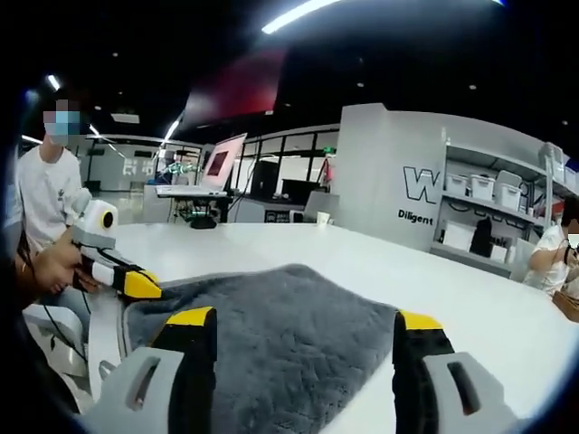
> Guess how far point column 268, row 183 is from the lens. Round it.
308 centimetres
> Guess how far point column 162, row 242 is from the lens. Round it.
41 centimetres
> Guess how far the grey wall @ column 398, row 199 is from the lens. Round it.
279 centimetres
> Guess how far the towel @ column 289, row 334 is from the lens. Round it.
20 centimetres
> Guess how far point column 431, row 153 is from the lens. Round it.
239 centimetres
